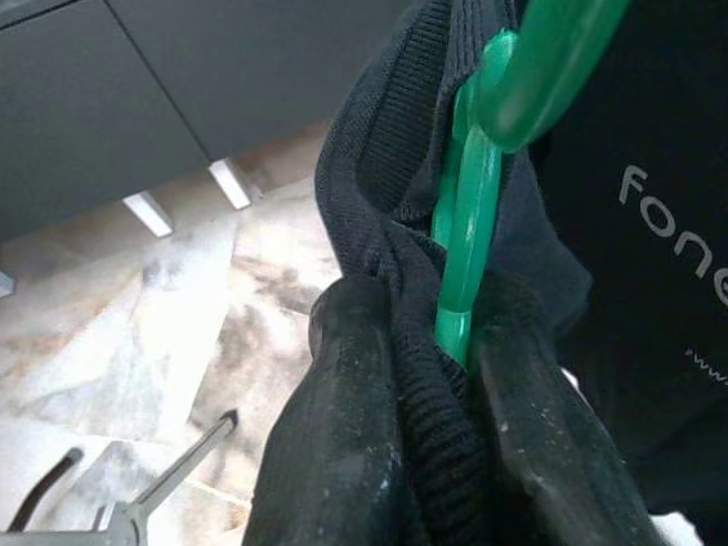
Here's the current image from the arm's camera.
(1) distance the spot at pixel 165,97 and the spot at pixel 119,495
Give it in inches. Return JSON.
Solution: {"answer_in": 25.6}
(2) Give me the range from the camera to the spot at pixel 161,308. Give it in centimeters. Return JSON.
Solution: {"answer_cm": 105.1}
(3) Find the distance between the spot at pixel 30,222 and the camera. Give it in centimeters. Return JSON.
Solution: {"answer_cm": 93.7}
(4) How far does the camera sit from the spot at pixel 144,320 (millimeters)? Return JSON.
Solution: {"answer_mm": 1044}
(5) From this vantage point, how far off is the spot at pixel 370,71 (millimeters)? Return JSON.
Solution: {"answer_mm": 115}
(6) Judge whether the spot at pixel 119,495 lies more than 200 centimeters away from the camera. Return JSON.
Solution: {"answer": false}
